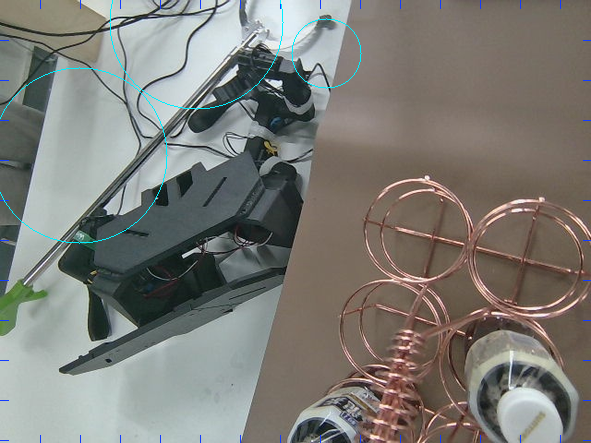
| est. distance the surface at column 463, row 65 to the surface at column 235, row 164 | 30.1 centimeters. |
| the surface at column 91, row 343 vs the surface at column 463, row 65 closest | The surface at column 463, row 65. |
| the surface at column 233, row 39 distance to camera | 71.9 centimeters. |
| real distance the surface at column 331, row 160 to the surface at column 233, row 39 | 34.1 centimeters. |
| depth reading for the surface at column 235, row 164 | 57.8 centimeters. |
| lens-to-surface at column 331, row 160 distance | 51.9 centimeters. |
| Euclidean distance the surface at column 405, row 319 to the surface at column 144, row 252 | 32.2 centimeters. |
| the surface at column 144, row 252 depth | 53.3 centimeters. |
